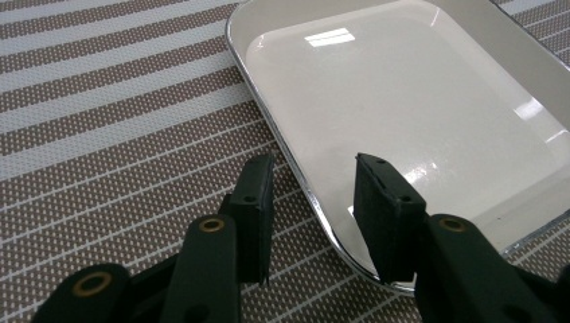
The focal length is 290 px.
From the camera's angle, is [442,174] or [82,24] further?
[82,24]

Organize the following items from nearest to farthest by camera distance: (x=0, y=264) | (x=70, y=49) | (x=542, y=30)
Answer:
1. (x=0, y=264)
2. (x=70, y=49)
3. (x=542, y=30)

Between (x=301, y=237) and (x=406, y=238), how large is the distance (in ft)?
0.159

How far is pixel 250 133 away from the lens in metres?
0.130

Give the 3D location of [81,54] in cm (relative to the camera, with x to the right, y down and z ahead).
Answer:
(-10.1, -5.3, 14.3)

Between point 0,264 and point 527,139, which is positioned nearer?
point 0,264

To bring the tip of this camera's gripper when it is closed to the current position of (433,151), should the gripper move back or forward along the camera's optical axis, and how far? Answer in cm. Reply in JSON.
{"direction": "forward", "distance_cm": 2.0}

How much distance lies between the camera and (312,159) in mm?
126

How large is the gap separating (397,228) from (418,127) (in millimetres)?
87

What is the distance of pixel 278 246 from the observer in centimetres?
10.8

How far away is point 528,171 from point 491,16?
0.304 feet

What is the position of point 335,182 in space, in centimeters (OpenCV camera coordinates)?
(2.1, 0.9, 12.2)

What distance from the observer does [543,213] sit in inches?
4.87

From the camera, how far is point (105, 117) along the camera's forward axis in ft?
0.419

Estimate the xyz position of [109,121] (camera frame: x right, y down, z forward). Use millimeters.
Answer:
(-77, -17, 127)

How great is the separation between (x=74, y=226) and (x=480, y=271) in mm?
124

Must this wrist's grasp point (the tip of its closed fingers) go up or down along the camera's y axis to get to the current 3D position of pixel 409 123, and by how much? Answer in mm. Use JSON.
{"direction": "up", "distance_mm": 26}

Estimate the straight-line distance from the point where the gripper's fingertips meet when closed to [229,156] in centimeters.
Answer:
3.6

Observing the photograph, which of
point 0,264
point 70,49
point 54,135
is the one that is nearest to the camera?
point 0,264

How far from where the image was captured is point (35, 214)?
0.106 m

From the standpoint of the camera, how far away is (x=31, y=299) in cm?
9.4

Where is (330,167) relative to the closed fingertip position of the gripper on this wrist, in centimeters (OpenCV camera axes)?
(0.9, -0.5, 1.2)

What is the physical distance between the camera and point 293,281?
103 mm

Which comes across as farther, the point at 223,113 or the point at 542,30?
the point at 542,30

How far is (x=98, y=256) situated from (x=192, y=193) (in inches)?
1.50

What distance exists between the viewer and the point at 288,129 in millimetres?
132
